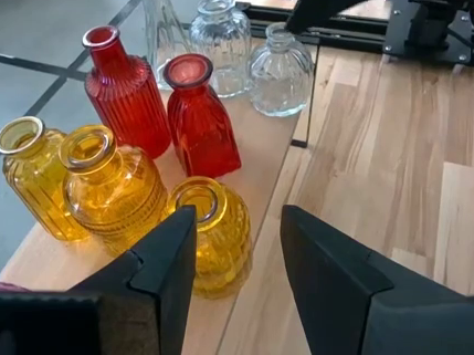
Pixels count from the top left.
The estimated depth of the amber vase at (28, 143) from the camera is 9.6 in.
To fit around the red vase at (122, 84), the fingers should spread 2.1 in.
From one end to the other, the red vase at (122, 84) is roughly 5.0 in.
